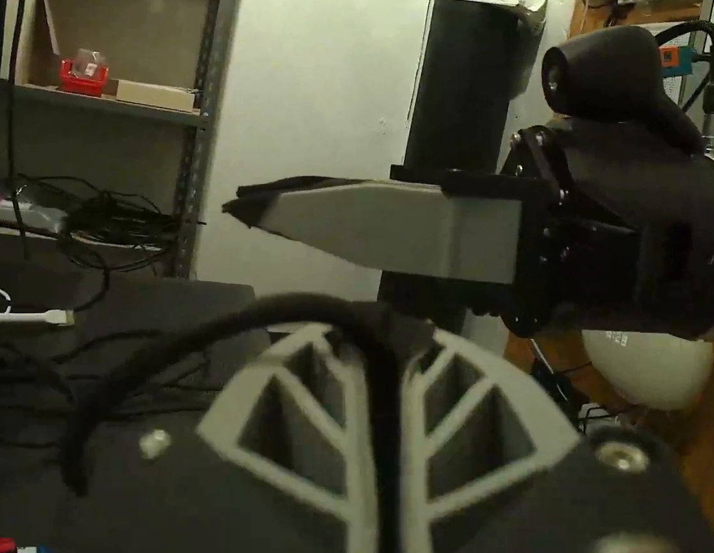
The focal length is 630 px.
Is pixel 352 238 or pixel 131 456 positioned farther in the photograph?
pixel 352 238

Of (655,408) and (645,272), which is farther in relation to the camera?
(655,408)

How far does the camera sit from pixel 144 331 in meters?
0.535

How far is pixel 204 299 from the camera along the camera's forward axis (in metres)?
0.638

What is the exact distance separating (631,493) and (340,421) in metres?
0.041

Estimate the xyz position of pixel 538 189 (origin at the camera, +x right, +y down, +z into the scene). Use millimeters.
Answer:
(51, -23, 171)

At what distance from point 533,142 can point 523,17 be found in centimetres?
161.4

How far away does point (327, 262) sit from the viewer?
2.040 m

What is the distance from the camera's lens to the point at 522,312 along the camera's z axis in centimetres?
17.9

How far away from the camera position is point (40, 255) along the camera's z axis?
1473 mm

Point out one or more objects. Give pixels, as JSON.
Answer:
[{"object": "black cord", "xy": [195, 338]}]

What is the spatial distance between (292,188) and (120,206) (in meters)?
1.636

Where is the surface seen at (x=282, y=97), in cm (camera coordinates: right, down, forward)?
(-22.6, -52.2, 182.0)

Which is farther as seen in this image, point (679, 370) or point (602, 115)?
point (679, 370)

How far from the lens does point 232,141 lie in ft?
5.957

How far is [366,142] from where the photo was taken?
194.8cm

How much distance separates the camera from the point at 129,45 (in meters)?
1.636

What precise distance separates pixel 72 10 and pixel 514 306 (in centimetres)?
175.2
